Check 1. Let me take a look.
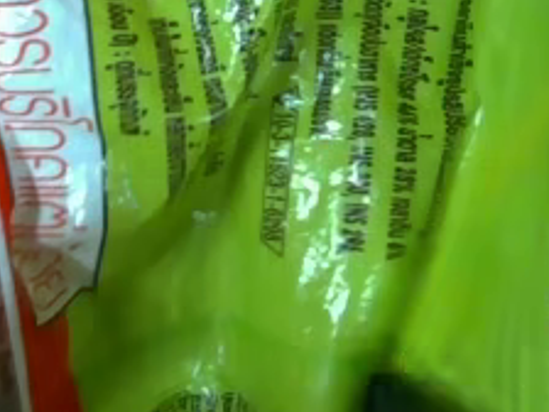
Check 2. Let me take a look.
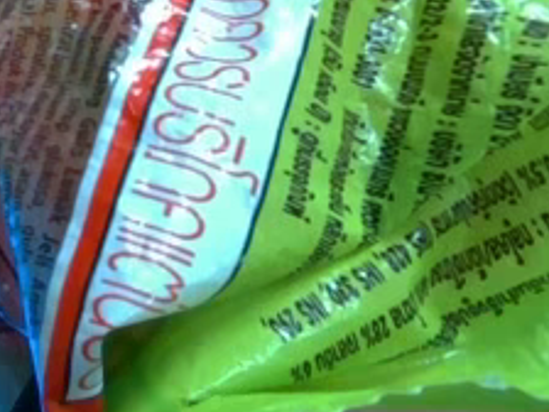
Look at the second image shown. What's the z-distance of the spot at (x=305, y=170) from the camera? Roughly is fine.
8 centimetres
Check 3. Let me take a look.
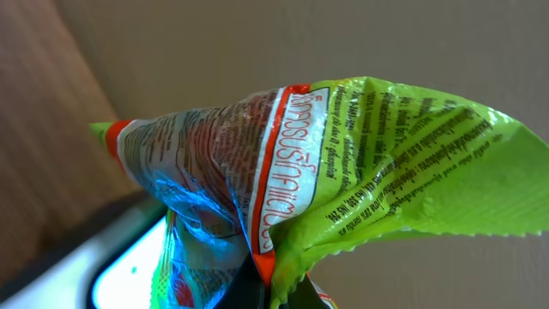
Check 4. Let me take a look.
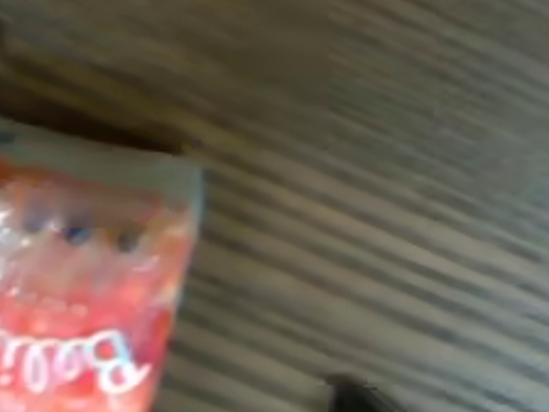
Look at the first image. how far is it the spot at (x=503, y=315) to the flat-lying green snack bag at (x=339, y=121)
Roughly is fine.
4 centimetres
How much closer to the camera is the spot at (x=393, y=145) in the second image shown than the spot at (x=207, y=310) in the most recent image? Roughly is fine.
9 centimetres
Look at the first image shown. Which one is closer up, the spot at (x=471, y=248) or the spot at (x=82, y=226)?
the spot at (x=82, y=226)
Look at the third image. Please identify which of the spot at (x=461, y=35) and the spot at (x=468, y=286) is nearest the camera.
the spot at (x=461, y=35)
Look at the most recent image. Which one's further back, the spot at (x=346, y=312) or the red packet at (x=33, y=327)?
the spot at (x=346, y=312)
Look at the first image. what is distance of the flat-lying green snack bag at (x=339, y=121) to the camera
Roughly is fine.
10 centimetres
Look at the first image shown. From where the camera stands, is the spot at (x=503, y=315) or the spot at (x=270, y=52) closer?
the spot at (x=270, y=52)
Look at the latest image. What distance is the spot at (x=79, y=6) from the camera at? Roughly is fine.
14 centimetres
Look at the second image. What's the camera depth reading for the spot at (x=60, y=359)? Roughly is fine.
8 centimetres
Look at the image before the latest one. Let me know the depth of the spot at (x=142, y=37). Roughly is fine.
23 centimetres
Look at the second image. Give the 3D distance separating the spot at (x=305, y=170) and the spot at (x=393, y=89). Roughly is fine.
1 centimetre
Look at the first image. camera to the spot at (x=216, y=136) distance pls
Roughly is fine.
9 centimetres
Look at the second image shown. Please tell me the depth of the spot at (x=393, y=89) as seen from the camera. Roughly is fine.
8 centimetres
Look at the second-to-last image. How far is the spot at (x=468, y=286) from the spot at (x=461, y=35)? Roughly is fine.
22 centimetres
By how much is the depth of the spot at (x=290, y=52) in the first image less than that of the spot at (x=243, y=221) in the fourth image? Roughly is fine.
7 centimetres
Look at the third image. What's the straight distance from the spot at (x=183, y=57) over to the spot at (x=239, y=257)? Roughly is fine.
18 centimetres
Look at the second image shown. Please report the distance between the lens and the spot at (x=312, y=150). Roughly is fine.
8 centimetres
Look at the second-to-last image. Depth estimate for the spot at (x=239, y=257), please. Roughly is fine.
10 centimetres
